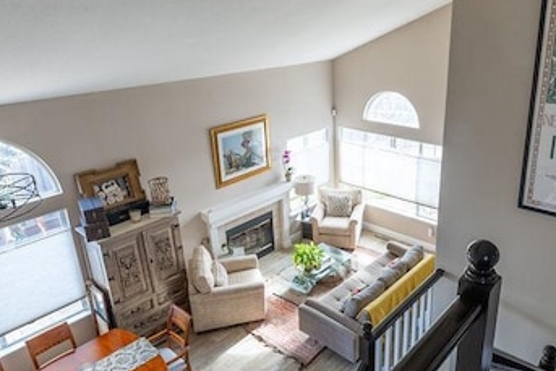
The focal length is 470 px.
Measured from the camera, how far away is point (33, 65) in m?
4.15

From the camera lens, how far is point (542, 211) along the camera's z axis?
284cm

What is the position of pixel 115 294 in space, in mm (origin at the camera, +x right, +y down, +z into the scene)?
(-1927, 1331, 6037)

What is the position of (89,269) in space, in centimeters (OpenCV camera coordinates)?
(-228, 105, 619)

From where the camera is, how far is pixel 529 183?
2839 mm

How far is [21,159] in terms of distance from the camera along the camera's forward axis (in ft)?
18.2

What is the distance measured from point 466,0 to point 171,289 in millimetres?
5323

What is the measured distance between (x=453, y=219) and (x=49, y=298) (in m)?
4.92

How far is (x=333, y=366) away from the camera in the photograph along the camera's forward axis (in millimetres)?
5635

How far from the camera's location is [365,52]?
779 cm

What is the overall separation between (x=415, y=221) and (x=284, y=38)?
4.12 m

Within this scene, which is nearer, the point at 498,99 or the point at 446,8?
the point at 498,99

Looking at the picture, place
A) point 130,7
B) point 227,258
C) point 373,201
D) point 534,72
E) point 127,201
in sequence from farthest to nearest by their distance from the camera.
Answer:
point 373,201 → point 227,258 → point 127,201 → point 130,7 → point 534,72

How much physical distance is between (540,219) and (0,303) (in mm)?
5651

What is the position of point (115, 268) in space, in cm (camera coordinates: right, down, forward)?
(-191, 100, 598)

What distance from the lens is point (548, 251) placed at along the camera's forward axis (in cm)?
290

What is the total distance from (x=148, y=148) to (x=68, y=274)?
1.81 metres

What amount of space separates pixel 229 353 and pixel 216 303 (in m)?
0.68

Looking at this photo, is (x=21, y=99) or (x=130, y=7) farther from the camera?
(x=21, y=99)

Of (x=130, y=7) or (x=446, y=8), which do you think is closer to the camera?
(x=130, y=7)

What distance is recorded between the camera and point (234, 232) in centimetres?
771

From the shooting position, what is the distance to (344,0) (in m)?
4.76

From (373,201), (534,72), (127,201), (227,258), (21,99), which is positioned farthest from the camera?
(373,201)
